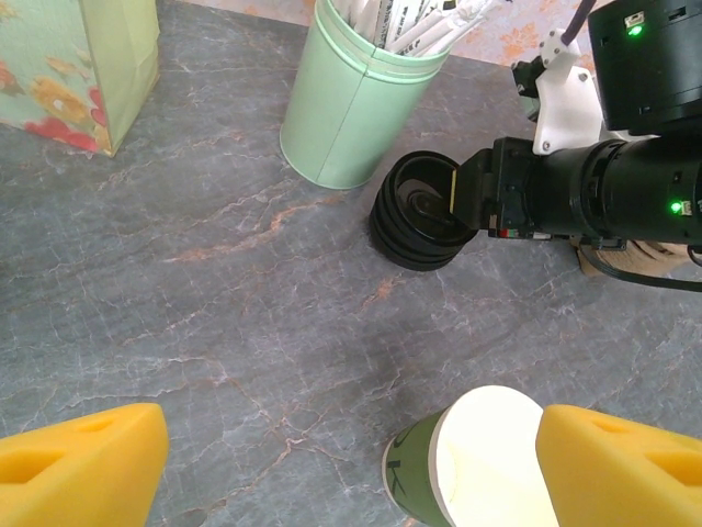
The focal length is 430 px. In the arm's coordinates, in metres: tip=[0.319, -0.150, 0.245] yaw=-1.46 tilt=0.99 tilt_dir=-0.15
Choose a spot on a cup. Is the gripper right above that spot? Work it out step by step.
Cup: pixel (483, 468)
Going straight down, the gripper lands at: (230, 470)
Error right in the picture ~ 0.125 m
Error up in the picture ~ -0.001 m
Picture right, in the arm's axes = (cos(yaw), sin(yaw)) = (cos(-1.46), sin(-1.46)) = (0.111, -0.994)
Picture up, in the arm's axes = (-sin(yaw), cos(yaw)) = (0.994, 0.111)
Move = error right * picture right + error up * picture up = 0.125 * (0.111, -0.994) + (-0.001) * (0.994, 0.111) = (0.013, -0.124) m
Goal = tip + move = (0.319, -0.150) + (0.013, -0.124) = (0.332, -0.274) m
Length of the move = sqrt(0.013**2 + (-0.124)**2) = 0.125 m
Lined up (within 0.02 m)? 0.125 >= 0.02, so no
